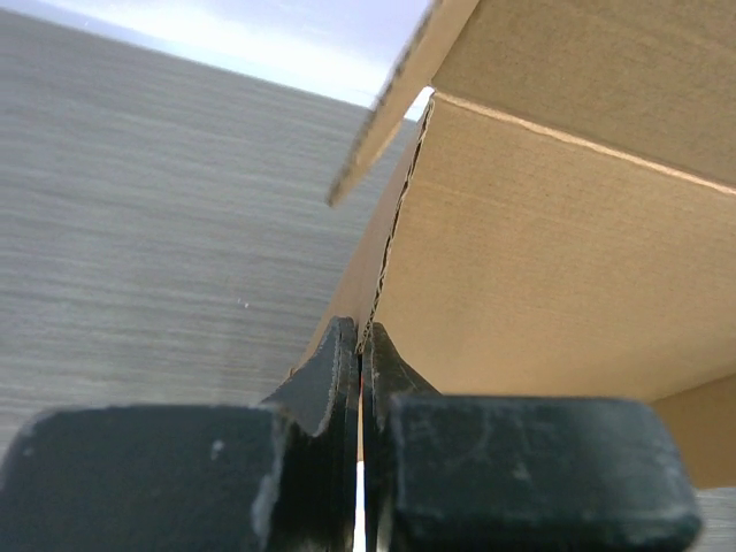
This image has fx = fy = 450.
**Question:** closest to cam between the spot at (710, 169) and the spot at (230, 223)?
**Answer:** spot at (710, 169)

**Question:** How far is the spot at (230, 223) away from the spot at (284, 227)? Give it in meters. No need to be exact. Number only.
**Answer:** 0.04

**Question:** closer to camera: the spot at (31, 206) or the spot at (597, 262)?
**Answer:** spot at (597, 262)

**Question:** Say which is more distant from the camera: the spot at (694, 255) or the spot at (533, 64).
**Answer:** spot at (694, 255)

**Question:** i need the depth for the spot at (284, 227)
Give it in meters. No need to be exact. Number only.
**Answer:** 0.37

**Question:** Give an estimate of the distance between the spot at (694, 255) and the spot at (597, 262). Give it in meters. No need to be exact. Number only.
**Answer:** 0.04

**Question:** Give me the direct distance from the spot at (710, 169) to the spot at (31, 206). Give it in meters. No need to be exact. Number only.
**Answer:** 0.39

